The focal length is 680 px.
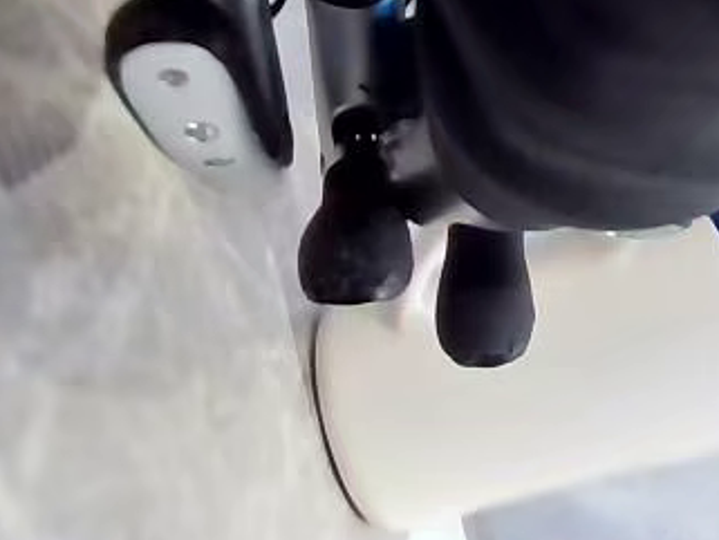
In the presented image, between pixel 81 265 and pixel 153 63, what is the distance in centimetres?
3.2

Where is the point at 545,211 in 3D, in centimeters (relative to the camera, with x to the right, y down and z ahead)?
(2.1, -0.6, 7.4)

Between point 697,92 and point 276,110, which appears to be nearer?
point 697,92

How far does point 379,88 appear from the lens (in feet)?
0.392

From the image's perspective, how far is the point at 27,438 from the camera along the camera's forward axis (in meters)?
0.085

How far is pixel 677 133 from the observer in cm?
5.8

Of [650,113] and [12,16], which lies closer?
[650,113]

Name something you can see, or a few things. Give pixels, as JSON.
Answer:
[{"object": "mug", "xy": [554, 384]}]

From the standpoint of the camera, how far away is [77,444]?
92 mm

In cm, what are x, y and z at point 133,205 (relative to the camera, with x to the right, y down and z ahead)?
(-3.8, -1.1, 12.3)

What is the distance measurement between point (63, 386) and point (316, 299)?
0.041 meters

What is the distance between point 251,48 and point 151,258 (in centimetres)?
4.4

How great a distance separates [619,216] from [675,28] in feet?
0.090

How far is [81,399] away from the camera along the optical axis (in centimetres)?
9.5

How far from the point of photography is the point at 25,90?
10.7 centimetres

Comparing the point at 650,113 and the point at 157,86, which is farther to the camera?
the point at 157,86

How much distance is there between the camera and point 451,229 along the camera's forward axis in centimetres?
12.6

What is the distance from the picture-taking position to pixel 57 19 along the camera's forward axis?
124mm
